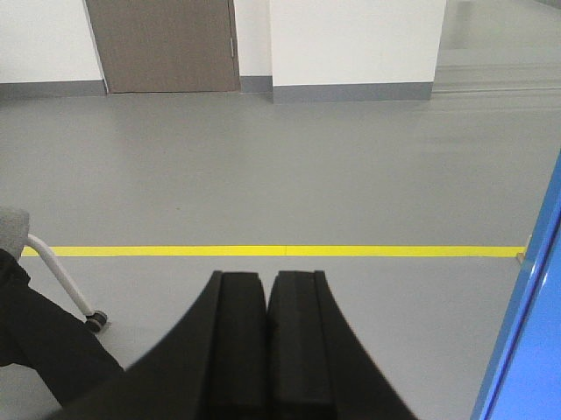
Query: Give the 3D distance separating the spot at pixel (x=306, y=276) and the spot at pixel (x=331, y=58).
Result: 2.6 metres or so.
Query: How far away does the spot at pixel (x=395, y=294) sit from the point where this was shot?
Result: Roughly 1.3 metres from the viewpoint.
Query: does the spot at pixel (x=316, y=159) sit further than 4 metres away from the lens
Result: no
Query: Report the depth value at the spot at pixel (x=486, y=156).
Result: It's roughly 2.0 metres from the lens.
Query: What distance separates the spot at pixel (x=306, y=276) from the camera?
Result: Close to 0.1 metres.
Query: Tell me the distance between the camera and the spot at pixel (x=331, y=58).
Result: Somewhere near 2.6 metres.
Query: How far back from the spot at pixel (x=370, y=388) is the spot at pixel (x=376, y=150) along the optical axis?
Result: Around 2.0 metres deeper.
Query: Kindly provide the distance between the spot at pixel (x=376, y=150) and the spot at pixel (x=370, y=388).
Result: It's about 2.1 metres.
